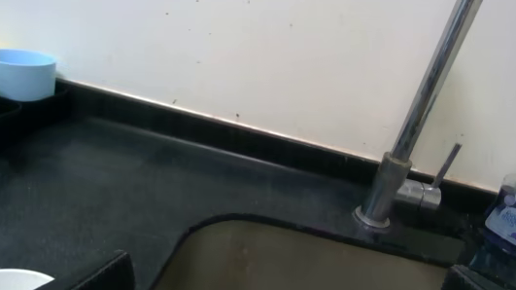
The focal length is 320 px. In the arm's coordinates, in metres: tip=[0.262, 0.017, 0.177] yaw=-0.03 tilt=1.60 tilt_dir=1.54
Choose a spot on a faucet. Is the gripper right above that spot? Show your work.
Faucet: at (393, 187)
Where the gripper would land: below the picture
Gap right in the picture ≈ 0.147 m
Gap up in the picture ≈ 0.258 m
Picture right, in the arm's axes = (cos(yaw), sin(yaw)) = (cos(-0.03), sin(-0.03)) = (1.000, -0.030)
Picture up, in the arm's axes = (-sin(yaw), cos(yaw)) = (0.030, 1.000)
Move = gap right · picture right + gap up · picture up = 0.147 · (1.000, -0.030) + 0.258 · (0.030, 1.000) = (0.155, 0.254) m
Goal = tip + move = (0.262, 0.017) + (0.155, 0.254) = (0.417, 0.271) m
Distance to move = √(0.155² + 0.254²) = 0.298 m
Lined up (within 0.02 m)? 0.298 ≥ 0.02, so no
